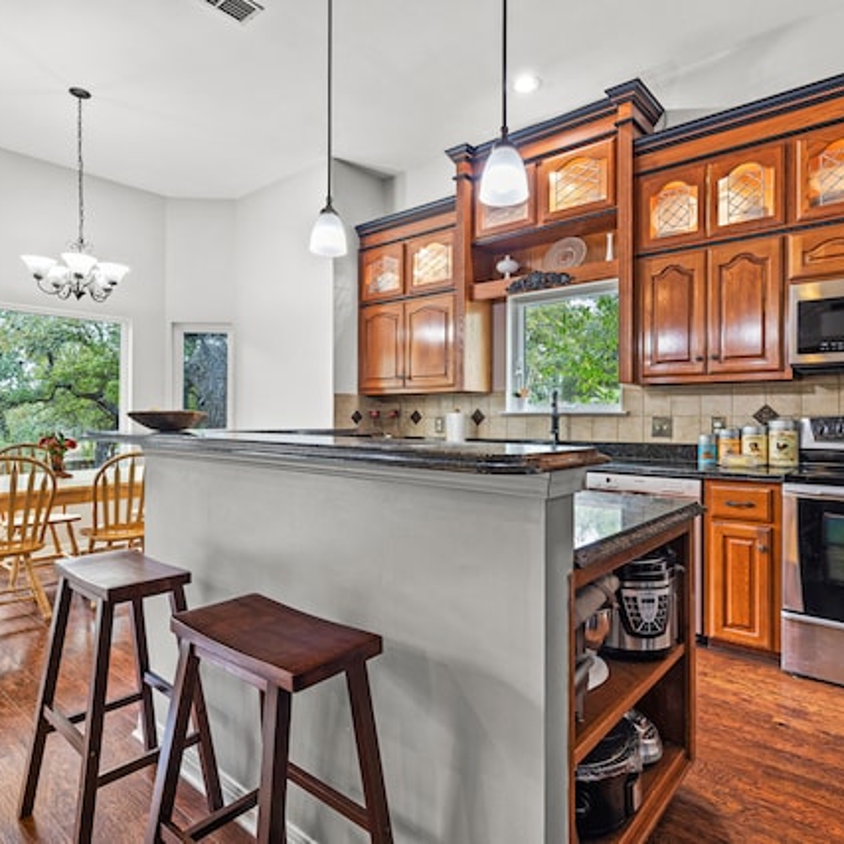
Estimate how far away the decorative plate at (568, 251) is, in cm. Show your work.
Endpoints: (543, 260), (587, 247)
True span: about 30.6 cm
Apparent span = sqrt((587 - 543)^2 + (260 - 247)^2) = 46 px
Focal length: about 590 px
Distance from the camera = focal length * true span / apparent span = 590 * 30.6 / 46 = 392.5 cm
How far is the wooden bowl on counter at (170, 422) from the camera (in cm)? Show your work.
Endpoints: (128, 417), (204, 416)
True span: about 26.6 cm
Apparent span = sqrt((204 - 128)^2 + (417 - 416)^2) = 76 px
Distance from the camera = focal length * true span / apparent span = 590 * 26.6 / 76 = 206.5 cm
